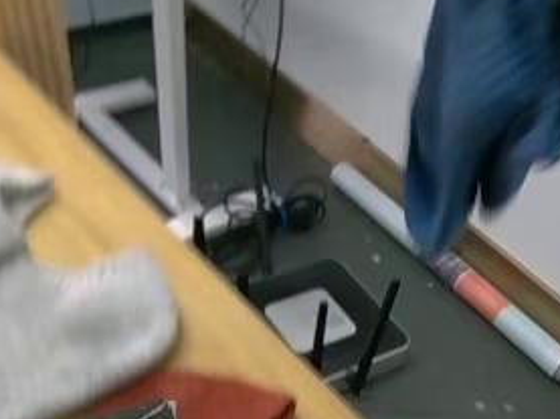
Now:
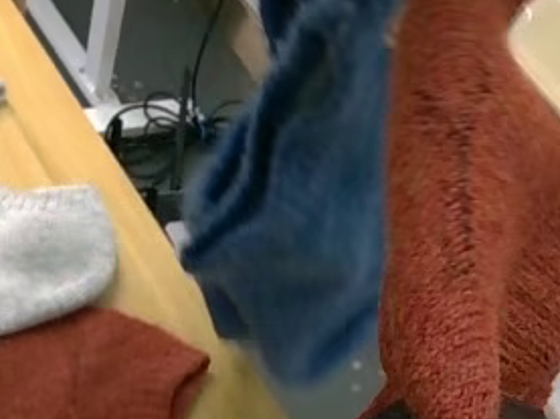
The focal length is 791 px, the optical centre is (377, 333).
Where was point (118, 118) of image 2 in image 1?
[199, 219]
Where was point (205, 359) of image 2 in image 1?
[289, 402]
